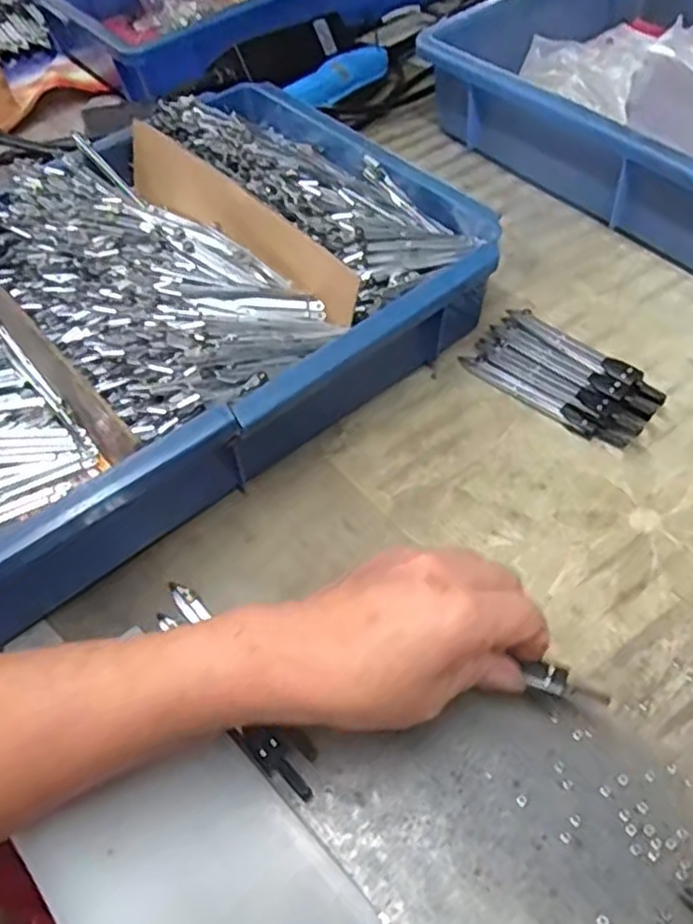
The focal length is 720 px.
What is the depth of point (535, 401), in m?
0.434
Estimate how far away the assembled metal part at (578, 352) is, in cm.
45.1
